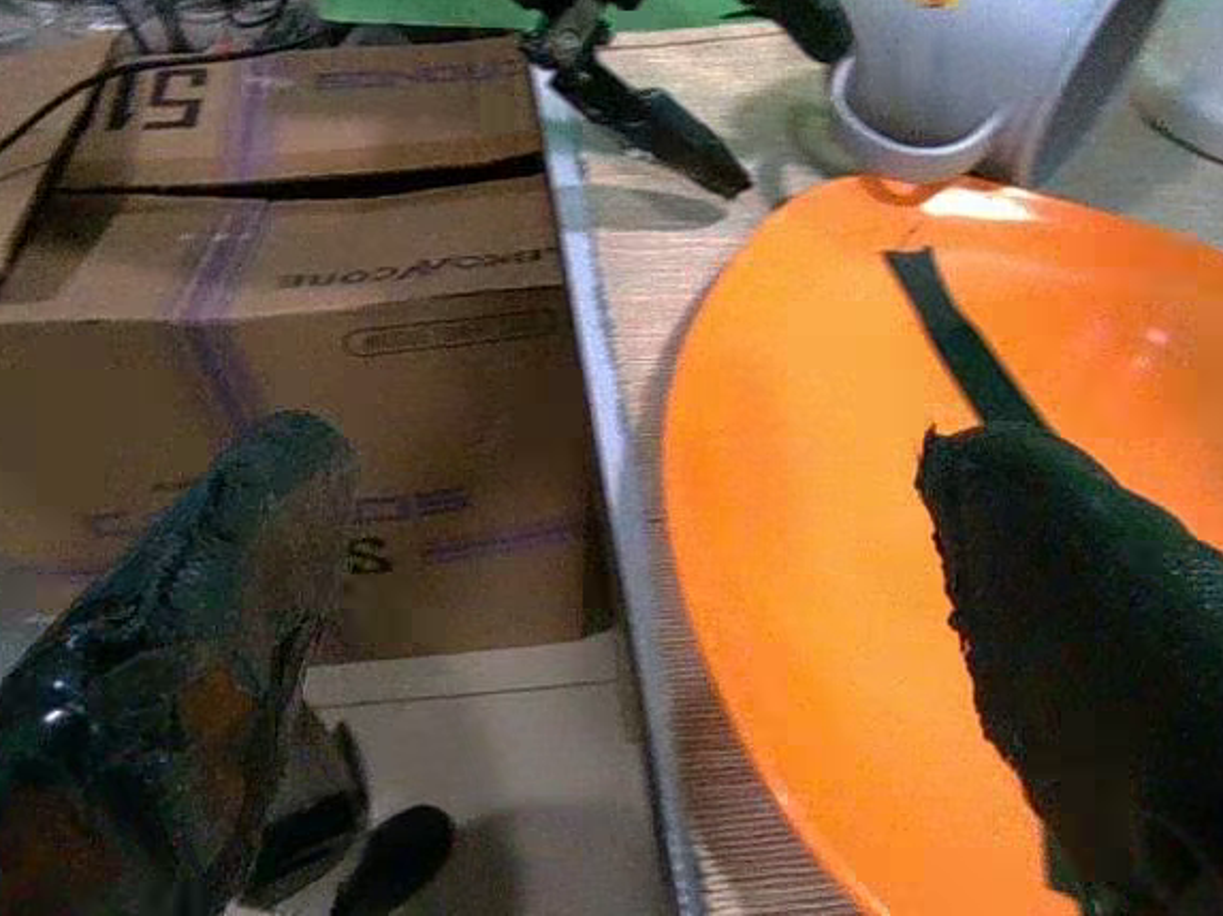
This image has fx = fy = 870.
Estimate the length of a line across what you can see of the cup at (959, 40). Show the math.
Physical size ≈ 9.1 cm
Edge pixels: (852, 21), (1125, 71)
Apparent size = sqrt((1125 - 852)^2 + (71 - 21)^2) = 278 px
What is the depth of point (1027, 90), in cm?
25.0
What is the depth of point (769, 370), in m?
0.236
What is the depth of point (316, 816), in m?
0.478
